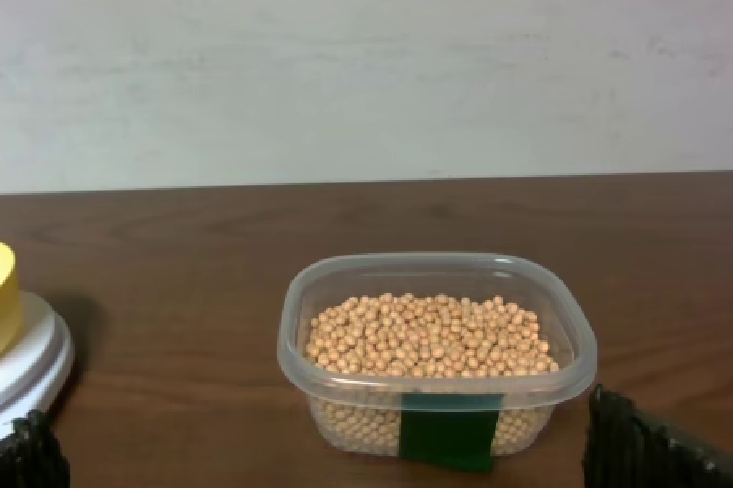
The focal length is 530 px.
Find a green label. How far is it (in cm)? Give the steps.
Location: (443, 436)
Edge pixels: (400, 429), (494, 434)
Span in the image = √((494 - 400)² + (434 - 429)²) = 94 px
True span ≈ 4.6 cm
Distance = focal length · true span / span in the image = 530 · 4.6 / 94 = 25.9 cm
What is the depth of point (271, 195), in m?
0.600
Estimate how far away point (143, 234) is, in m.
0.538
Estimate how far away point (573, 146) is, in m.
0.582
